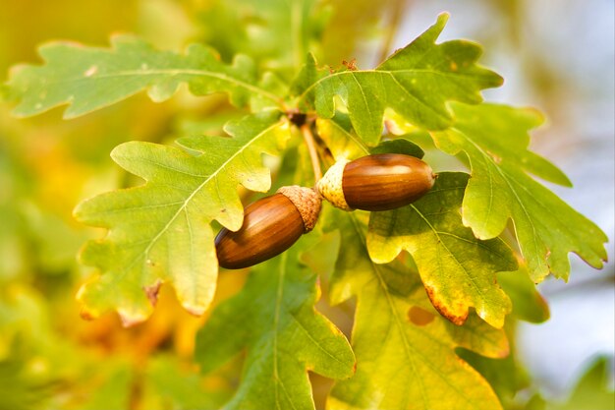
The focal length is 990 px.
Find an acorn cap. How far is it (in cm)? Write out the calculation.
Location: (334, 185)
Edge pixels: (335, 162), (335, 206)
Span in pixels = 206 - 162 = 44 px
Physical span ≈ 1.2 cm
Depth = focal length * physical span / span in pixels = 990 * 1.2 / 44 = 27.0 cm
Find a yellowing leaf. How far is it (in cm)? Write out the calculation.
Location: (126, 77)
Edge pixels: (8, 83), (255, 73)
Span in pixels = sqrt((255 - 8)^2 + (83 - 73)^2) = 247 px
Physical span ≈ 7.7 cm
Depth = focal length * physical span / span in pixels = 990 * 7.7 / 247 = 30.9 cm
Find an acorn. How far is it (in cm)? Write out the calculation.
Location: (376, 182)
Edge pixels: (317, 188), (434, 176)
Span in pixels = sqrt((434 - 317)^2 + (188 - 176)^2) = 118 px
Physical span ≈ 3.0 cm
Depth = focal length * physical span / span in pixels = 990 * 3.0 / 118 = 25.2 cm
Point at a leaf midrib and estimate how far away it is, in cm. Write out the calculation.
Location: (187, 202)
Edge pixels: (114, 280), (277, 121)
Span in pixels = sqrt((277 - 114)^2 + (280 - 121)^2) = 228 px
Physical span ≈ 5.5 cm
Depth = focal length * physical span / span in pixels = 990 * 5.5 / 228 = 23.9 cm
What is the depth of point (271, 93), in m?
0.307
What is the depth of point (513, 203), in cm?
26.0
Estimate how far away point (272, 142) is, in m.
0.279
